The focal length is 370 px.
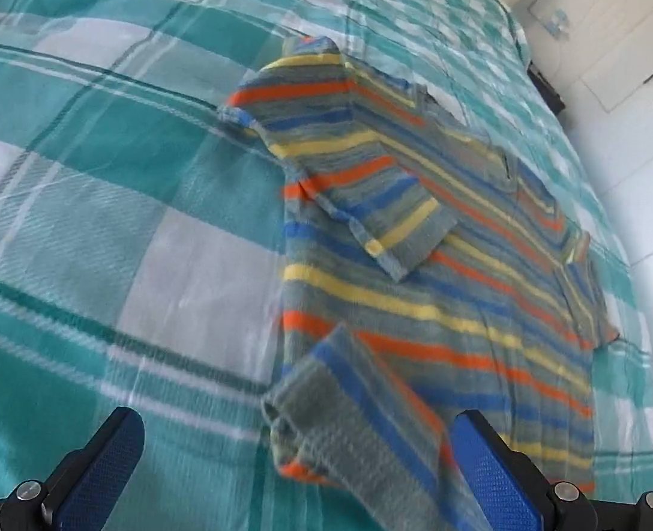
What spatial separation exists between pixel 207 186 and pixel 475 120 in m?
0.40

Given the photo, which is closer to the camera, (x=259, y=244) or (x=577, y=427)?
(x=259, y=244)

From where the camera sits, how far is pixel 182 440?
0.438 feet

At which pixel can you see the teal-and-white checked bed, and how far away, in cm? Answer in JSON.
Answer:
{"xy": [19, 242], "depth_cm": 13.0}

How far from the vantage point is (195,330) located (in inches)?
6.27

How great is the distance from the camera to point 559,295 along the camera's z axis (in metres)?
0.35

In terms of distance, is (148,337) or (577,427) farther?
(577,427)

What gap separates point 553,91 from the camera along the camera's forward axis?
1.40 meters

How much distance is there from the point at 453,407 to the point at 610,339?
0.36 metres

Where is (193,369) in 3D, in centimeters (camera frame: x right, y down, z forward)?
(-5.8, 4.5, 15.1)

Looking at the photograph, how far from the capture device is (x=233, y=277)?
0.598 feet

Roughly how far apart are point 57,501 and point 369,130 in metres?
0.31

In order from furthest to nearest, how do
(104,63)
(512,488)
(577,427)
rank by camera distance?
(577,427) → (104,63) → (512,488)

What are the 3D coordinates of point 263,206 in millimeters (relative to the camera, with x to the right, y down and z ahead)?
(-37, -35, 213)

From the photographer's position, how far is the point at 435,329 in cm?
22.7

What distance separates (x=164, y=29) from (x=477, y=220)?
1.062 feet

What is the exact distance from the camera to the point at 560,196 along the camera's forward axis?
508mm

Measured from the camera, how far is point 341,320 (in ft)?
0.65
